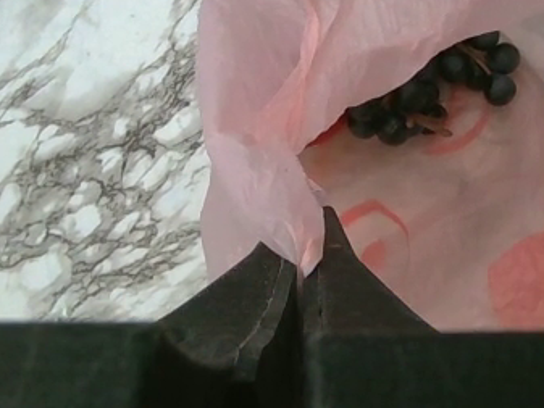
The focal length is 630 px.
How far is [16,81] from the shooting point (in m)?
0.506

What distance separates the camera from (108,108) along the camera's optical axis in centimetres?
46.6

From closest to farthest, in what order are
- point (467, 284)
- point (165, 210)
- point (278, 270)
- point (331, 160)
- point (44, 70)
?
point (278, 270) → point (467, 284) → point (331, 160) → point (165, 210) → point (44, 70)

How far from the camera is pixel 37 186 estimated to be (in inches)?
18.50

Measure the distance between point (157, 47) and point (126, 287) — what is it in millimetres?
173

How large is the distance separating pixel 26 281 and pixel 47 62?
0.169 metres

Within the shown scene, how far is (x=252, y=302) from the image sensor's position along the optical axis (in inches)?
3.57

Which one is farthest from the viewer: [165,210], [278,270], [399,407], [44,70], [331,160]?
[44,70]

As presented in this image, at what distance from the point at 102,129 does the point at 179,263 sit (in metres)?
0.121

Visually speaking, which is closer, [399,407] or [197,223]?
[399,407]

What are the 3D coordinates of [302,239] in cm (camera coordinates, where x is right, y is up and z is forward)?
(0.6, -0.6, 11.8)

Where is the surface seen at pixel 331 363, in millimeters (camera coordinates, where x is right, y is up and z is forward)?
(3, -8, 33)

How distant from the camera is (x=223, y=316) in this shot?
0.085 metres

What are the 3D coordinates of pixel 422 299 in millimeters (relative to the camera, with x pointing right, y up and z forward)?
(84, -53, 351)

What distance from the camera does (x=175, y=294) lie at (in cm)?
40.8

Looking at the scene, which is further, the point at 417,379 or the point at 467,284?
the point at 467,284

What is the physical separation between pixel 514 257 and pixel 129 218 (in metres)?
0.247

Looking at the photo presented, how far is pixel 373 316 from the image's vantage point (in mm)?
84

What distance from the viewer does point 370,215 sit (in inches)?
14.71

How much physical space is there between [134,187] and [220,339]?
374 millimetres

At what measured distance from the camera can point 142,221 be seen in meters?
0.431

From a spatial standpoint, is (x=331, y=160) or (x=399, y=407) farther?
(x=331, y=160)

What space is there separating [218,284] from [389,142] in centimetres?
26.7
